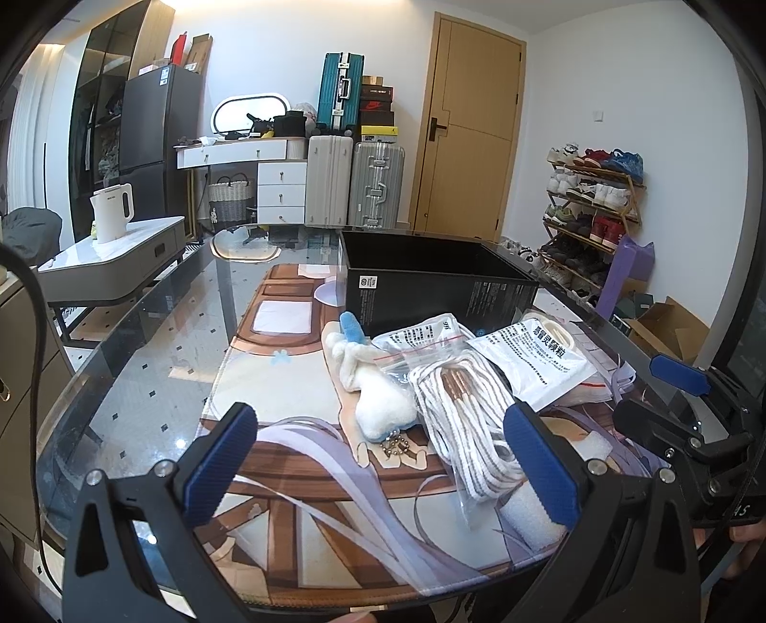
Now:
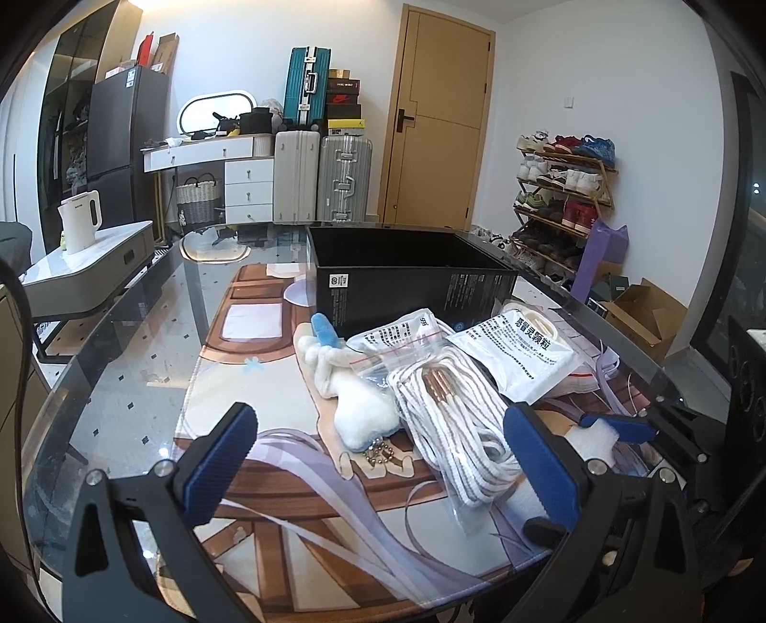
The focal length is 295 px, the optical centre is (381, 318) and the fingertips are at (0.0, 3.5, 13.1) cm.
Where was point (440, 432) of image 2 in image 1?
[454, 427]
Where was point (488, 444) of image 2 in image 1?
[499, 442]
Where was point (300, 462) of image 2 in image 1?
[320, 448]
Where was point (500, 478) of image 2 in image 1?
[507, 475]
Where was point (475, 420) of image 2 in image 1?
[488, 419]
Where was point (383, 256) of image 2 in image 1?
[411, 262]
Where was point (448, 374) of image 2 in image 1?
[466, 374]
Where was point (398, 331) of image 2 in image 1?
[422, 333]
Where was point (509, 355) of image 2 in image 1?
[525, 361]
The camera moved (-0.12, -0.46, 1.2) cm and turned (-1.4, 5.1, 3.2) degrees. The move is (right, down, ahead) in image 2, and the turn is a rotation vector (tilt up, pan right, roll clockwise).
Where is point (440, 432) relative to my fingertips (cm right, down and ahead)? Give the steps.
In image 1: (454, 427)
Lens distortion: small
Without the rotation = (454, 427) rotated by (1.4, -5.1, -3.2) degrees = (432, 414)
Shift in y = 414 - 432 = -18 px
Pixels from centre = 414 - 318 = 96 px
Depth = (focal length * move down - pixels from centre * move ahead) / shift = (295 * (-0.46) - 96 * 1.2) / (-18) = (-135.7 - 115.2) / (-18) = -250.9 / (-18) = 13.9 cm
Right of the camera: about 3.0 cm
Down from the camera: about 5.7 cm
From the fingertips = (right, down, depth) - fingertips = (3.0, 5.7, 13.9) - (0.0, 3.5, 13.1) = (3.0, 2.2, 0.8) cm
Is that point where the fingertips would close? no
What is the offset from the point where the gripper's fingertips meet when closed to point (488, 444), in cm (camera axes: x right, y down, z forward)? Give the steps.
In image 1: (499, 442)
Lens distortion: noticeable, but triangulation still works here
Without the rotation = (499, 442) rotated by (1.4, -5.1, -3.2) degrees = (475, 424)
Shift in y = 424 - 444 = -20 px
Pixels from centre = 424 - 318 = 106 px
Depth = (focal length * move down - pixels from centre * move ahead) / shift = (295 * (-0.46) - 106 * 1.2) / (-20) = (-135.7 - 127.2) / (-20) = -262.9 / (-20) = 13.1 cm
Right of the camera: about 5.4 cm
Down from the camera: about 6.3 cm
From the fingertips = (right, down, depth) - fingertips = (5.4, 6.3, 13.1) - (0.0, 3.5, 13.1) = (5.4, 2.8, 0.0) cm
Is that point where the fingertips would close? no
